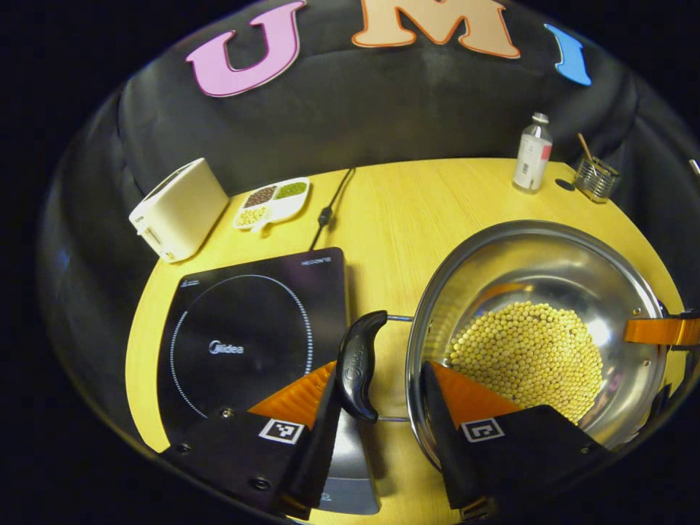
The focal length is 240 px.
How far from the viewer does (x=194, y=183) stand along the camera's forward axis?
372mm

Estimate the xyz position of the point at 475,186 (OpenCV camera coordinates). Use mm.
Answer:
(220, -158, 352)

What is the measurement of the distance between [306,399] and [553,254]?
0.232 meters

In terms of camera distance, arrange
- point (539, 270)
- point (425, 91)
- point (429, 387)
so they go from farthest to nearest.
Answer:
point (425, 91) → point (539, 270) → point (429, 387)

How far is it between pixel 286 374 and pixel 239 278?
0.142 m

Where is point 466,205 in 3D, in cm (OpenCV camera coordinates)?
(18.0, -10.5, 32.4)

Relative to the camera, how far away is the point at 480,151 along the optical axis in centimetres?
41.8

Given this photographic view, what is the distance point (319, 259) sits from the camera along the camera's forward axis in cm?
24.7

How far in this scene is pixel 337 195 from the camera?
39.6cm

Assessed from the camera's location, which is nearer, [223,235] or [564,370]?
[564,370]

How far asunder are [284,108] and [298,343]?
0.462 meters

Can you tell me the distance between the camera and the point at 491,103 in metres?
0.302

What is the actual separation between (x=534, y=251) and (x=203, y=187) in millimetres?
567

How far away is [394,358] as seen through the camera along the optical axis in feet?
0.661

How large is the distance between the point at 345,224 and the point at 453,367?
266 millimetres

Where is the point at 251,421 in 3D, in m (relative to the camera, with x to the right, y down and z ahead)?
(-0.043, 0.071, 0.066)

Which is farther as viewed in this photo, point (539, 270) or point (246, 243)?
point (246, 243)

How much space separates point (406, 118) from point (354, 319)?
1.406ft

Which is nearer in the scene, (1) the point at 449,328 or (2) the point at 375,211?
(1) the point at 449,328

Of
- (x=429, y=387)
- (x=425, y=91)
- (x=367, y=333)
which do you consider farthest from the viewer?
(x=425, y=91)

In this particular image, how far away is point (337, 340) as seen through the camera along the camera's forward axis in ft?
0.594

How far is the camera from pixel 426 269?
0.264m

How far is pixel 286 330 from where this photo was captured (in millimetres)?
197
